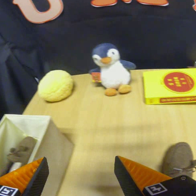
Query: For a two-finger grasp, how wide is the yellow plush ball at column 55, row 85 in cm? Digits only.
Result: 15.4
